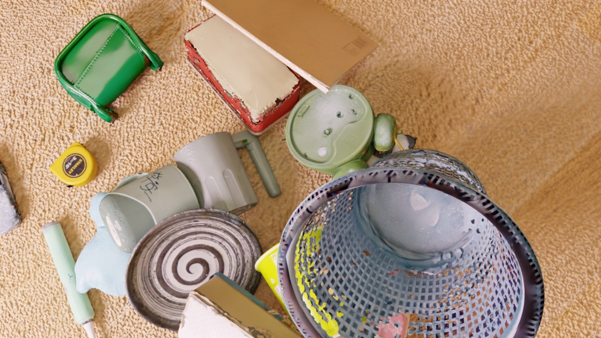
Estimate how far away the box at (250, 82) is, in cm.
72.6
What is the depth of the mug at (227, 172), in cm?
72.1
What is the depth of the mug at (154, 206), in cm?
69.5
